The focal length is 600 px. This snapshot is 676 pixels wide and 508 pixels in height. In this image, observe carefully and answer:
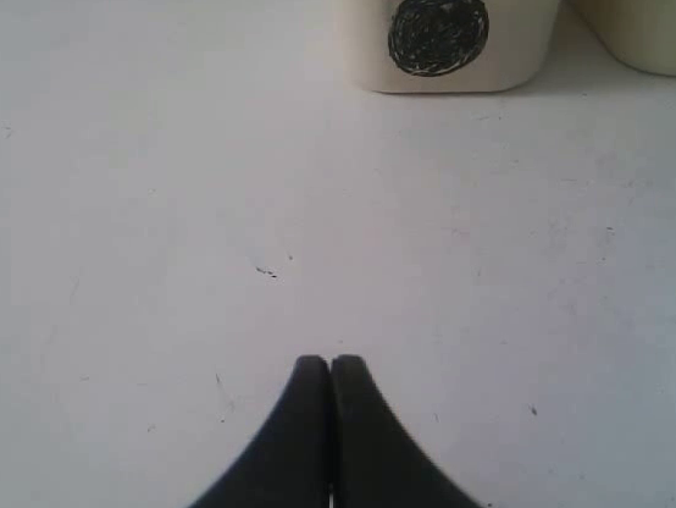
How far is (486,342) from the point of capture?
11.32 inches

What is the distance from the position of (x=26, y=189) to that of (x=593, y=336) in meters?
0.35

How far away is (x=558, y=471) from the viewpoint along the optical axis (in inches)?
9.48

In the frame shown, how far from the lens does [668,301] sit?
0.30 m

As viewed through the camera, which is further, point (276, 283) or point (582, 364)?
point (276, 283)

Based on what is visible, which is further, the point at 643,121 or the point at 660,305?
the point at 643,121

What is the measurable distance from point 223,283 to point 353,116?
185 mm

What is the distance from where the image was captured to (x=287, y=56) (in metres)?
0.52

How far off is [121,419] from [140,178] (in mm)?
184

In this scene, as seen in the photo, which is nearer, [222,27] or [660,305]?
[660,305]

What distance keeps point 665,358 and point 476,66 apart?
0.24 meters

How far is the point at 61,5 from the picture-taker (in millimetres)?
632

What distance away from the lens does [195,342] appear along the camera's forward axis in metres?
0.29

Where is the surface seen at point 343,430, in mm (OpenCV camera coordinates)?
(1, 26, 89)

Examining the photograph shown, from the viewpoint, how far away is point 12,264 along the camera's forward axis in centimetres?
34.0

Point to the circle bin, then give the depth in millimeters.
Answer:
(445, 36), 414 millimeters

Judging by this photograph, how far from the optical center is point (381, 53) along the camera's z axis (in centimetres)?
43.1

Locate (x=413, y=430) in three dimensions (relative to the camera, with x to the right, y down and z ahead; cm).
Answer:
(3.1, 7.4, 25.5)
